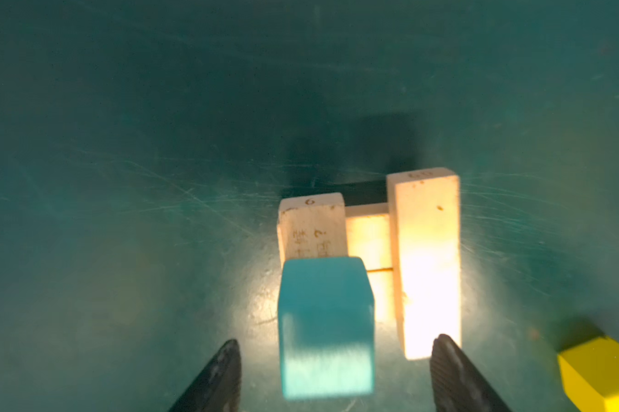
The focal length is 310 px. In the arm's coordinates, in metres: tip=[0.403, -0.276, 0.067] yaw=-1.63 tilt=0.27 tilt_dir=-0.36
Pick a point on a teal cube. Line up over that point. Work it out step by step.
Teal cube: at (325, 324)
Spot straight below the gripper: (332, 353)
Offset right in the picture: about -0.002 m
Offset up in the picture: about 0.009 m
Picture right, in the arm's axes = (cos(yaw), sin(yaw)) = (cos(-1.63), sin(-1.63)) = (-0.059, -0.998)
Picture up, in the arm's axes = (-sin(yaw), cos(yaw)) = (0.998, -0.059)
Move = offset right * picture right + offset up * picture up = -0.002 * (-0.059, -0.998) + 0.009 * (0.998, -0.059) = (0.009, 0.001) m
New position = tip + move = (0.403, -0.276) + (0.009, 0.001) = (0.412, -0.275) m
Length of the move = sqrt(0.009^2 + 0.001^2) = 0.009 m
Lined up before the move (within 0.02 m)? 0.009 < 0.02, so yes
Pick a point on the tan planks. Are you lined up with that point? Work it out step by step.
Tan planks: at (425, 253)
Spot straight below the gripper: (332, 353)
Offset right in the picture: about 0.038 m
Offset up in the picture: about 0.016 m
Picture right, in the arm's axes = (cos(yaw), sin(yaw)) = (cos(-1.63), sin(-1.63)) = (-0.059, -0.998)
Picture up, in the arm's axes = (-sin(yaw), cos(yaw)) = (0.998, -0.059)
Move = offset right * picture right + offset up * picture up = 0.038 * (-0.059, -0.998) + 0.016 * (0.998, -0.059) = (0.014, -0.039) m
New position = tip + move = (0.403, -0.276) + (0.014, -0.039) = (0.417, -0.315) m
Length of the move = sqrt(0.014^2 + (-0.039)^2) = 0.041 m
Lined up (within 0.02 m)? 0.041 >= 0.02, so no
